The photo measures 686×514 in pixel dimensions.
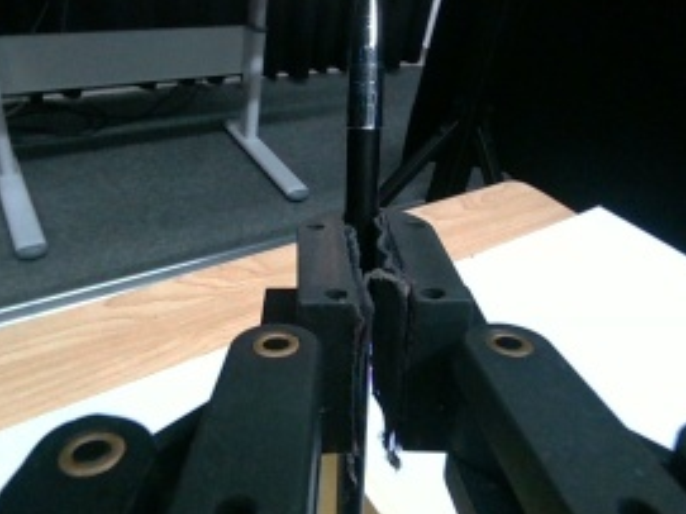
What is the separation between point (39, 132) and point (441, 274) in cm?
194.7

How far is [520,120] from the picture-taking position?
1337 mm

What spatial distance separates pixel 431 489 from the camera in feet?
0.982

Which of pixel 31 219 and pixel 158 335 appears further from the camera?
pixel 31 219

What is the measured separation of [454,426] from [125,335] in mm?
331

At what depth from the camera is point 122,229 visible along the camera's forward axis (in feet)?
4.615

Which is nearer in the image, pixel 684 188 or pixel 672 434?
pixel 672 434

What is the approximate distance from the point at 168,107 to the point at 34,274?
0.961 m

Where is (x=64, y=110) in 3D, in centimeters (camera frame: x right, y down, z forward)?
(-97.6, -51.5, 184.8)

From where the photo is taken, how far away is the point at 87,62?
4.725 ft

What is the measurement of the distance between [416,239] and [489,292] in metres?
0.360

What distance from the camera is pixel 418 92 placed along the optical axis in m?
1.514

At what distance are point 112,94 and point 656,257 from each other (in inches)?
77.45

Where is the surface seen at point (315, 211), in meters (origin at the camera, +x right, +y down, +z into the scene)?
(-0.084, -0.134, 1.609)

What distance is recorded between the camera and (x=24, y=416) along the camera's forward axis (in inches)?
12.17

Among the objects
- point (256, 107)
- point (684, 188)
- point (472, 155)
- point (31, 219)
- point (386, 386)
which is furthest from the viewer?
point (256, 107)

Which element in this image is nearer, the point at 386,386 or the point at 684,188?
the point at 386,386

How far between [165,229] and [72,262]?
251 mm

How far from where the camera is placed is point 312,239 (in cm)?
9.7

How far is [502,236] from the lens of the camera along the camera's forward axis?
1.773 ft

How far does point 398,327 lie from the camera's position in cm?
8.3

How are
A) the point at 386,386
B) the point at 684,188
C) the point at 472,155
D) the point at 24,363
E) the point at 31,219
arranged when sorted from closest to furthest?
the point at 386,386
the point at 24,363
the point at 684,188
the point at 31,219
the point at 472,155

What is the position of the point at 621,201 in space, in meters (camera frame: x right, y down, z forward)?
(0.544, -0.110, 1.107)
